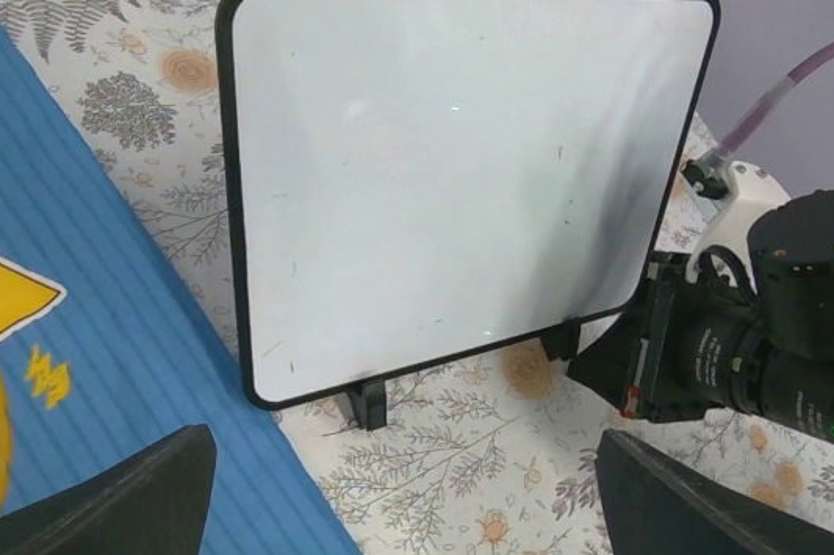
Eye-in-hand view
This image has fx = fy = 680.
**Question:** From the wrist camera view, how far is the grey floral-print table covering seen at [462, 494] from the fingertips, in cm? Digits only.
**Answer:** 27.6

